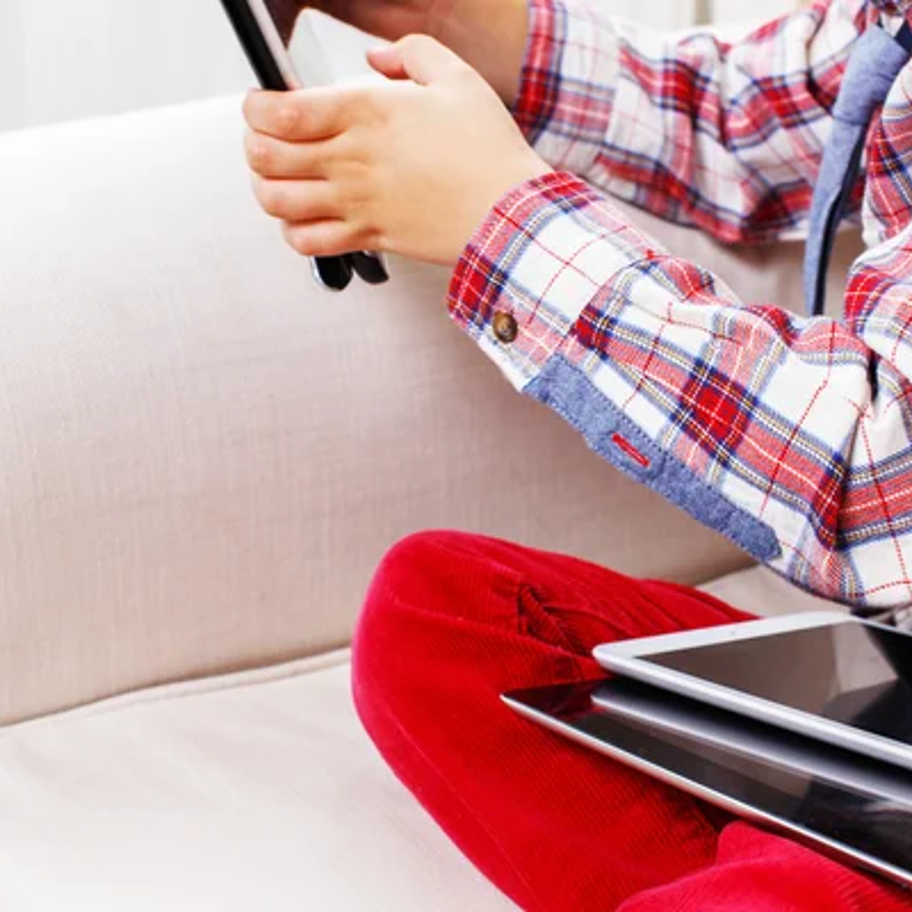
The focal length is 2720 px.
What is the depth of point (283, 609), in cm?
104.3
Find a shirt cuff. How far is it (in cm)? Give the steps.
Pixel: (541, 270)
Edges: (479, 345), (600, 194)
Size in pixels = sqrt((600 - 479)^2 + (345 - 194)^2) = 193 px
Real size: about 6.4 cm
Depth = focal length * real size / size in pixels = 2720 * 6.4 / 193 = 90.2 cm
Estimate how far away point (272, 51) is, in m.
0.918
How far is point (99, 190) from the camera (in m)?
1.022
